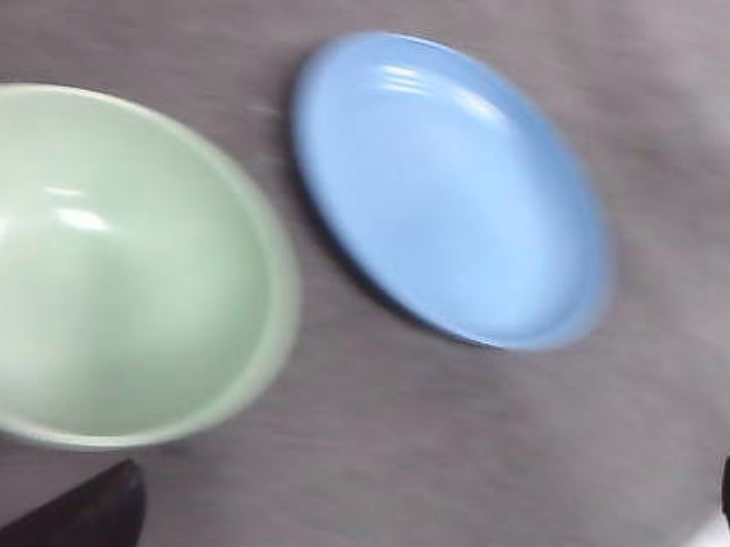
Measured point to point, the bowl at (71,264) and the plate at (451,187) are 218 mm apart.
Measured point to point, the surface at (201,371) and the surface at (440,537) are 136 mm apart.
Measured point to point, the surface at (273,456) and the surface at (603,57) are 452 mm apart.
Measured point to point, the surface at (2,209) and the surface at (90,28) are 117 mm apart.
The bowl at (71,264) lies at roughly 327 mm from the camera.
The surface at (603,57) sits 627 mm from the camera.
